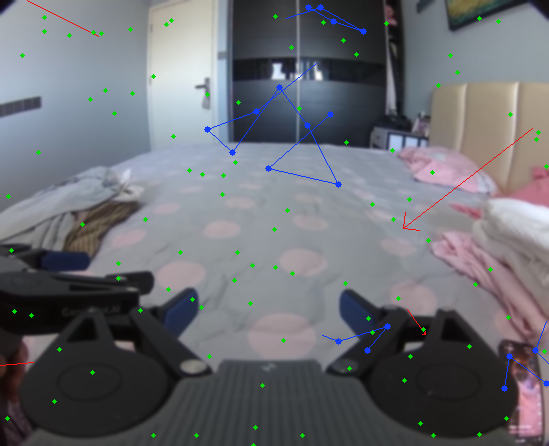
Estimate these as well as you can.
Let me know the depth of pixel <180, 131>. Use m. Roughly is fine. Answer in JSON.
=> {"answer_m": 2.6}
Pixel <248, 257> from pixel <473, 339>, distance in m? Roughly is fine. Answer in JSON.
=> {"answer_m": 0.4}
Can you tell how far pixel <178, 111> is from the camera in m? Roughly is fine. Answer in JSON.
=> {"answer_m": 2.5}
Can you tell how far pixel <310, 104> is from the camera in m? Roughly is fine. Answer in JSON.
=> {"answer_m": 2.3}
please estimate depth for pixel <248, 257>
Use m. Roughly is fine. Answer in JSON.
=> {"answer_m": 0.4}
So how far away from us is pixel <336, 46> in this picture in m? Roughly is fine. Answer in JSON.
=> {"answer_m": 2.0}
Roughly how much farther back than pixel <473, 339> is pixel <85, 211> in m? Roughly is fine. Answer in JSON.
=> {"answer_m": 0.4}
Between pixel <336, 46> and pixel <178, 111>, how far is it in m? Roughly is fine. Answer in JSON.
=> {"answer_m": 1.8}
